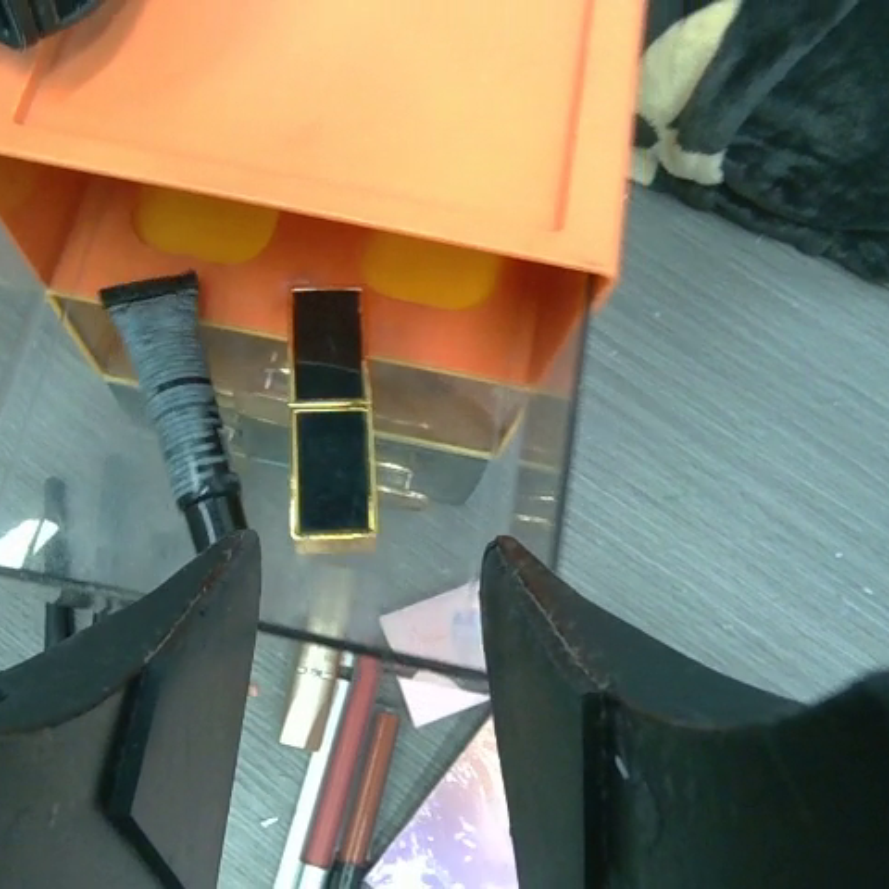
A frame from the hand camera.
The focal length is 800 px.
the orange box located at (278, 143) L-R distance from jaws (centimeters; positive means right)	-2.2
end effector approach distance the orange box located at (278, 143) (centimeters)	10.1
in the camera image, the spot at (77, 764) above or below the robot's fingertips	below
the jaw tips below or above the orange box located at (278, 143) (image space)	below
